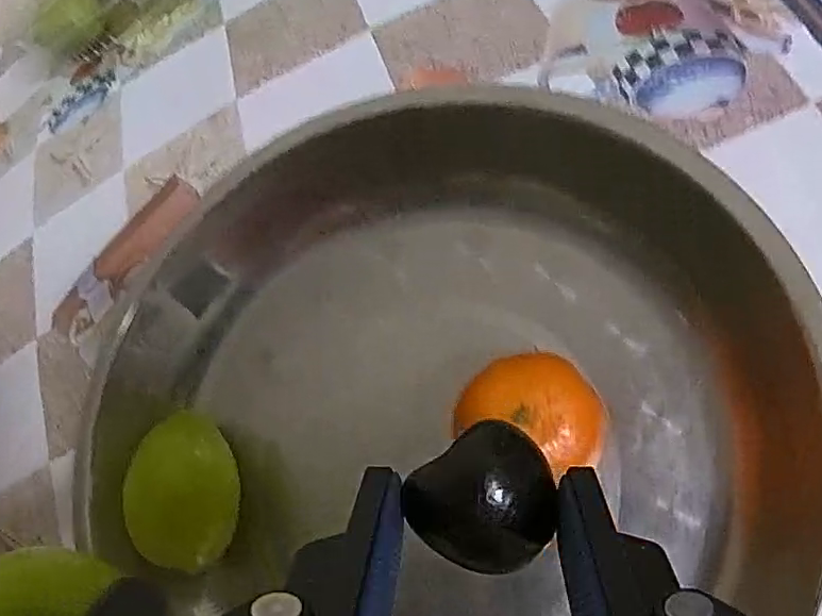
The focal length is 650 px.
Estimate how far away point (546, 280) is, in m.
0.201
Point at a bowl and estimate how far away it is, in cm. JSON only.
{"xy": [413, 238], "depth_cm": 21.6}
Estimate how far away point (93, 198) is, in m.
0.273
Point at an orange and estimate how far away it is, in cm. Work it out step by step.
Position in the image: (537, 393)
Opposite edges: (471, 380), (603, 434)
Apparent size = sqrt((603 - 471)**2 + (434 - 380)**2) = 143 px
True size ~ 3.6 cm
Distance from the camera = focal length * true size / apparent size = 650 * 3.6 / 143 = 16.4 cm
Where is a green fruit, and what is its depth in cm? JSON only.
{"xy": [183, 473], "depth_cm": 18.2}
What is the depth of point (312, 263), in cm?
22.3
